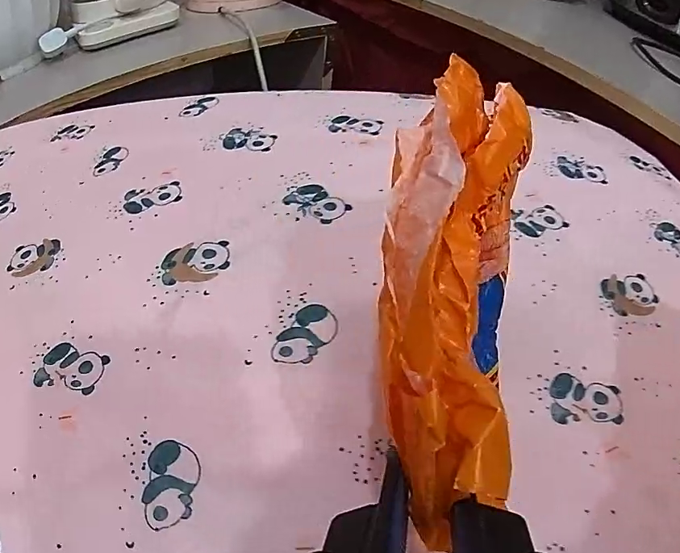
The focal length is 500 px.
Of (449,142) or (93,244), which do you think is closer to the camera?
(449,142)

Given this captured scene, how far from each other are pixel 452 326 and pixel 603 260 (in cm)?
18.4

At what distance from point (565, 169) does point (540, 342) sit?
0.15m

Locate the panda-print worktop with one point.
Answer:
[64, 303]

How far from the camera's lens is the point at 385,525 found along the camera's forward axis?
0.276 feet

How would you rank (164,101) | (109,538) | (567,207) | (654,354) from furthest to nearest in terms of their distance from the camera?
(164,101), (567,207), (654,354), (109,538)

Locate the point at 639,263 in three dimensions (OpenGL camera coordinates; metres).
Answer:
(0.163, 0.011, -0.239)

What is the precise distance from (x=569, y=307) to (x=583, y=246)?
5.1cm

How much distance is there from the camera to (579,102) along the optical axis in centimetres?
40.8

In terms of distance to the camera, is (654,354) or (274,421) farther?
(654,354)

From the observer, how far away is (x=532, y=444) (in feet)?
0.55

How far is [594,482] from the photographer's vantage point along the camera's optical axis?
154mm

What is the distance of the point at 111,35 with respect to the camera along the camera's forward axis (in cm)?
52.1

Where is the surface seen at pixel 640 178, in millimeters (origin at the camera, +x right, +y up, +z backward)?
(204, 75, -296)

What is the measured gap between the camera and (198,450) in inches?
6.48

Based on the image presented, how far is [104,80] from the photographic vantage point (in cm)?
46.0

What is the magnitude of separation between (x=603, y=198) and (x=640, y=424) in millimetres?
160

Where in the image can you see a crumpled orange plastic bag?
(455, 335)

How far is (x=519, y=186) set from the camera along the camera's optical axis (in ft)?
0.93
